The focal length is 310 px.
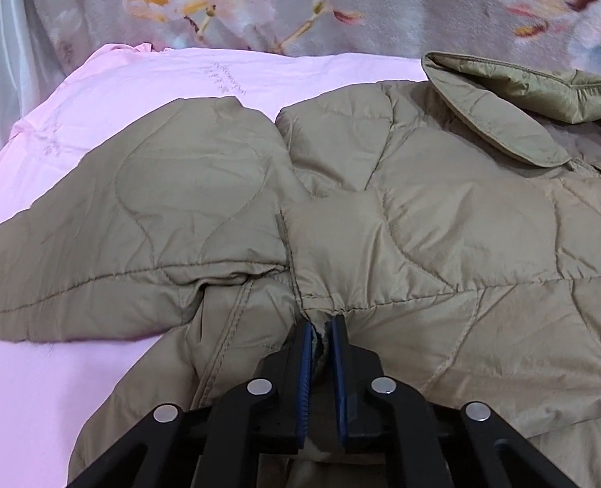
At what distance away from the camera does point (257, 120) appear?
0.20 meters

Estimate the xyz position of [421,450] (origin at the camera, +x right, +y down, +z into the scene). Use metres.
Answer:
(0.024, 0.042, 0.049)

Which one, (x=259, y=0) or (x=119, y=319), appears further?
(x=259, y=0)

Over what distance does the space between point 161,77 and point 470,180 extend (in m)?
0.33

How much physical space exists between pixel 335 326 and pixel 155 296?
81mm

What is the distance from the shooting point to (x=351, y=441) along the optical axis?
6.0 cm

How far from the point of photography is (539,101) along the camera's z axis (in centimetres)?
17.0

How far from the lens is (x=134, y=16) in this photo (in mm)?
351

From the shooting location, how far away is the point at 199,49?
1.224 feet

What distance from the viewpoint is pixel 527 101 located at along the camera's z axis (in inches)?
6.92

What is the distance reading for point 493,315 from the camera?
0.340 ft

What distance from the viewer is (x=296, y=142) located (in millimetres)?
193

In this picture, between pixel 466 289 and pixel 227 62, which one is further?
pixel 227 62

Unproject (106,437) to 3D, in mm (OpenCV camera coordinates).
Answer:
(-85, 82, 92)

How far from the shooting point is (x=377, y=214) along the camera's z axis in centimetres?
14.1

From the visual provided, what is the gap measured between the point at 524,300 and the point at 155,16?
1.876 ft

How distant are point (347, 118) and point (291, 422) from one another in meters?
0.19

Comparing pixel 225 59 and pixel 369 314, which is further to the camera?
pixel 225 59

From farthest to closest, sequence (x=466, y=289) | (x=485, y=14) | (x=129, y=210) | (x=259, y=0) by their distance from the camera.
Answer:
(x=259, y=0)
(x=485, y=14)
(x=129, y=210)
(x=466, y=289)

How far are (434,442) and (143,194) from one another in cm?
16.4

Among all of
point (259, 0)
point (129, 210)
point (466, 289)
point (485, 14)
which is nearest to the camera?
point (466, 289)

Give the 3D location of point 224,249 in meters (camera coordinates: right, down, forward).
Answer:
(-0.034, 0.002, 0.135)

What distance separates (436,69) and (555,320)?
19.4cm
